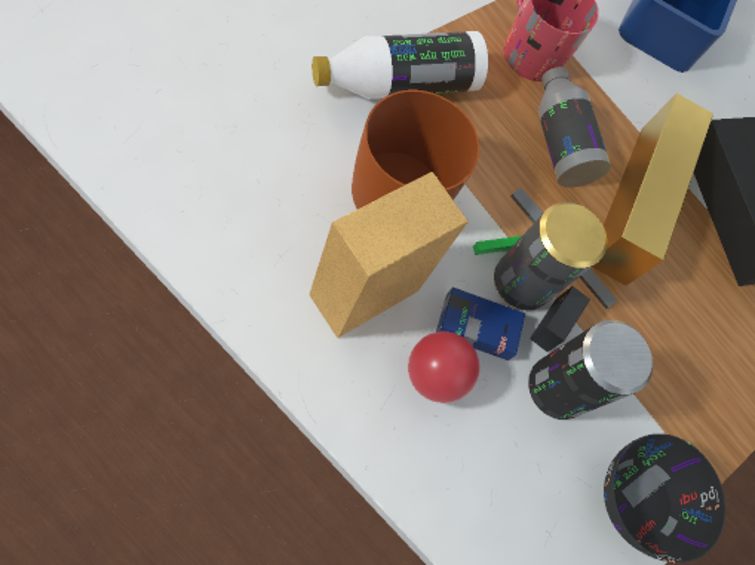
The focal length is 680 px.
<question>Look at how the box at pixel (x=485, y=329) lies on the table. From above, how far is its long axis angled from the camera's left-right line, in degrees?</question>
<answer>17°.</answer>
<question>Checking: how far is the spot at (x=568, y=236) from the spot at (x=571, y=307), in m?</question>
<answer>0.098 meters.</answer>
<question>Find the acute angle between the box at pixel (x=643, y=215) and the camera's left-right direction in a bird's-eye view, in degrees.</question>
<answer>63°.</answer>
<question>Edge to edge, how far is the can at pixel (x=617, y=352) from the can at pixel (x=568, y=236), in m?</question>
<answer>0.050 meters.</answer>
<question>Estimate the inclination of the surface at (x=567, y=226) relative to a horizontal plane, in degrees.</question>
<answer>0°.</answer>
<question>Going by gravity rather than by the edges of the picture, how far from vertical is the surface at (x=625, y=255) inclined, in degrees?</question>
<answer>0°.</answer>
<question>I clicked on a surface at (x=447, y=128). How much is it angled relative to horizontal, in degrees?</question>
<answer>89°.</answer>
